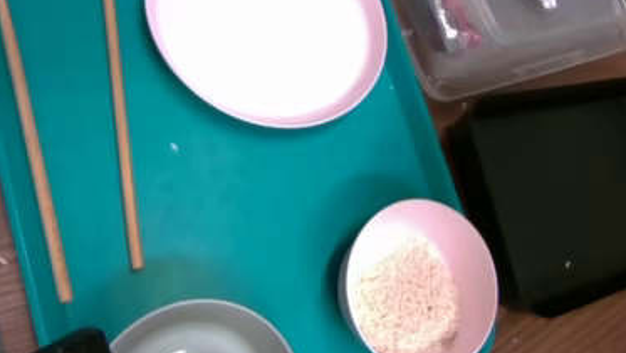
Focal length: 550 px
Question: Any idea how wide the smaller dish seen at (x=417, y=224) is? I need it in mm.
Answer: 121 mm.

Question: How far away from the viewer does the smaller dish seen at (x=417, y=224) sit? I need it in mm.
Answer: 417 mm.

